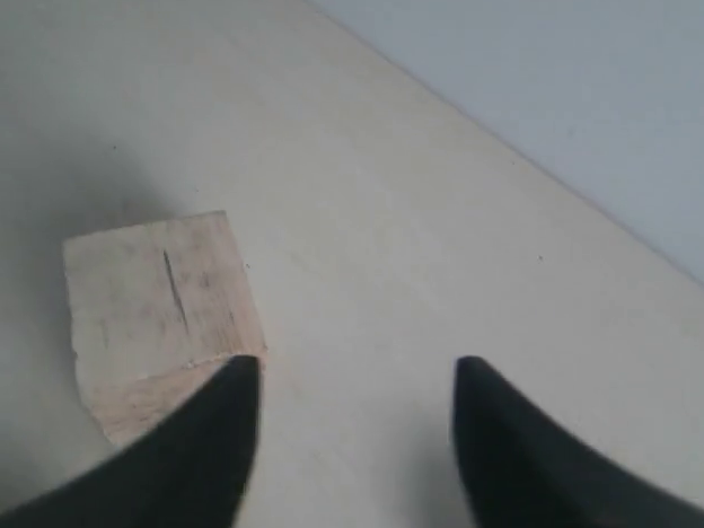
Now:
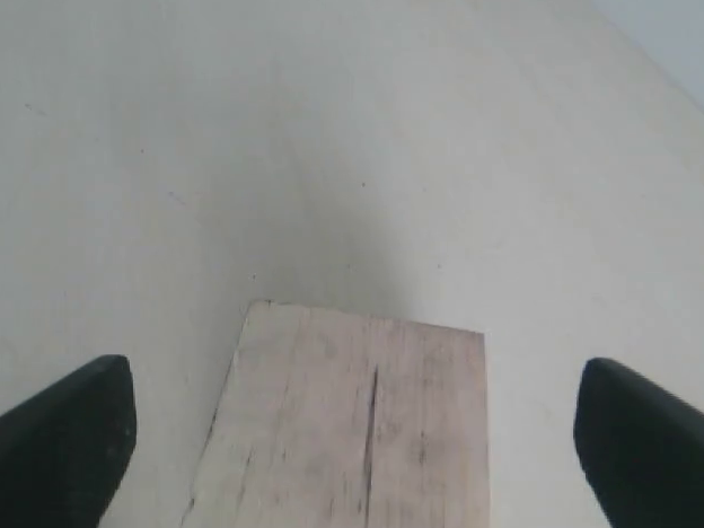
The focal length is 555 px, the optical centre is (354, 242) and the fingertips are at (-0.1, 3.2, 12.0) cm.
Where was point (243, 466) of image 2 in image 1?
[100, 327]
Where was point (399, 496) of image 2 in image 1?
[200, 306]
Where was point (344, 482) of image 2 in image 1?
[165, 312]
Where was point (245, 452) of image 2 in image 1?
[99, 320]
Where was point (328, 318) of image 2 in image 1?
[122, 233]
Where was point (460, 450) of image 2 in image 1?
[227, 272]
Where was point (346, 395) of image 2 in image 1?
[150, 270]
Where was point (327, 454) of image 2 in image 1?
[150, 303]
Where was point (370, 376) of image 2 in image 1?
[162, 255]
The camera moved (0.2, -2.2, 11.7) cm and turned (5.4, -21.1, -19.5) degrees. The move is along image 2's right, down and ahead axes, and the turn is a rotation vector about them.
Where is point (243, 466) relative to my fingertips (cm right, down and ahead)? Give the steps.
Match in image 1: (100, 327)
Lens distortion: small
Without the rotation = (100, 327) rotated by (-5.4, 21.1, 19.5) degrees = (295, 320)
Disparity in y = 320 − 466 = -146 px
Pixels from centre = 320 − 242 = 78 px
Depth = (focal length × move down − pixels from centre × move ahead) ÷ disparity = (555 × (-2.2) − 78 × 11.7) ÷ (-146) = (-1221 − 912.6) ÷ (-146) = -2133.6 ÷ (-146) = 14.6 cm
Right of the camera = (x − centre x) × depth ÷ focal length = (243 − 354) × 14.6 ÷ 555 = -2.9 cm
Down from the camera = (y − centre y) × depth ÷ focal length = (466 − 242) × 14.6 ÷ 555 = 5.9 cm
From the fingertips = (right, down, depth) − fingertips = (-2.9, 5.9, 14.6) − (-0.1, 3.2, 12.0) = (-2.8, 2.7, 2.6) cm
Would closing now pinch that exact spot? no
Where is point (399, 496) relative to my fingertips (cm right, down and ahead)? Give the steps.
Match in image 1: (200, 306)
Lens distortion: small
Without the rotation = (200, 306) rotated by (-5.4, 21.1, 19.5) degrees = (383, 336)
Disparity in y = 336 − 496 = -160 px
Pixels from centre = 336 − 242 = 94 px
Depth = (focal length × move down − pixels from centre × move ahead) ÷ disparity = (555 × (-2.2) − 94 × 11.7) ÷ (-160) = (-1221 − 1099.8) ÷ (-160) = -2320.8 ÷ (-160) = 14.5 cm
Right of the camera = (x − centre x) × depth ÷ focal length = (399 − 354) × 14.5 ÷ 555 = 1.2 cm
Down from the camera = (y − centre y) × depth ÷ focal length = (496 − 242) × 14.5 ÷ 555 = 6.6 cm
From the fingertips = (right, down, depth) − fingertips = (1.2, 6.6, 14.5) − (-0.1, 3.2, 12.0) = (1.3, 3.4, 2.5) cm
Would closing now pinch that exact spot? no
